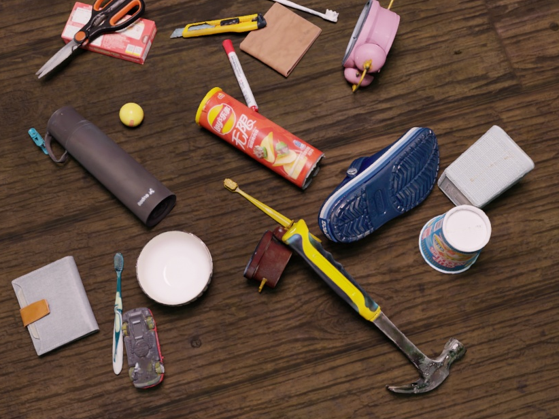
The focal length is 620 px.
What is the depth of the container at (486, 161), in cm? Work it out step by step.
Opposite edges: (452, 202), (516, 143)
Real span across the line of sight ≈ 13.7 cm
Apparent span = √((516 − 452)² + (202 − 143)²) = 87 px
Distance from the camera = focal length × real span / apparent span = 620 × 13.7 / 87 = 97.6 cm
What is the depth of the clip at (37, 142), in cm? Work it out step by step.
Opposite edges: (28, 129), (48, 153)
Real span across the line of sight ≈ 5.3 cm
Apparent span = √((48 − 28)² + (153 − 129)²) = 31 px
Distance from the camera = focal length × real span / apparent span = 620 × 5.3 / 31 = 106.0 cm
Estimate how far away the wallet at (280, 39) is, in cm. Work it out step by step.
Opposite edges: (298, 14), (262, 62)
Real span across the line of sight ≈ 10.6 cm
Apparent span = √((298 − 262)² + (62 − 14)²) = 60 px
Distance from the camera = focal length × real span / apparent span = 620 × 10.6 / 60 = 109.5 cm
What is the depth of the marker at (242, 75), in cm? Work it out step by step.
Opposite edges: (225, 39), (254, 110)
Real span across the line of sight ≈ 13.3 cm
Apparent span = √((254 − 225)² + (110 − 39)²) = 77 px
Distance from the camera = focal length × real span / apparent span = 620 × 13.3 / 77 = 107.1 cm
